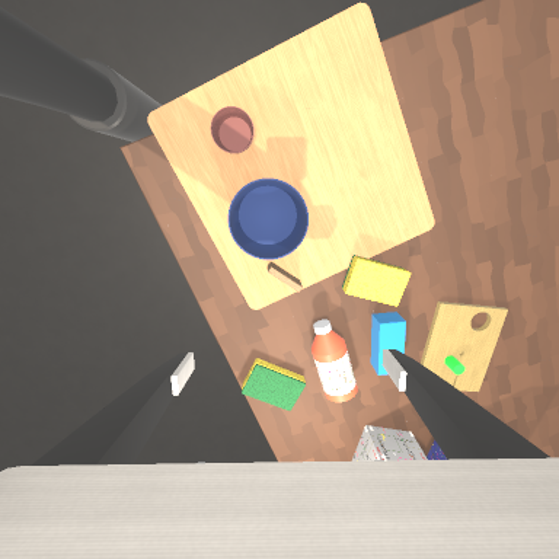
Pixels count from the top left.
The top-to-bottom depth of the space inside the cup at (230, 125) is 46 mm.
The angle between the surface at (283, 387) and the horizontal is 0 degrees.
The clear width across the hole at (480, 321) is 40 mm.
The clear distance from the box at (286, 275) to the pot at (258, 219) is 20 mm.
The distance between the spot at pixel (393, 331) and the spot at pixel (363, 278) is 112 mm.
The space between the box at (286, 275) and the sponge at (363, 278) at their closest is 78 mm.
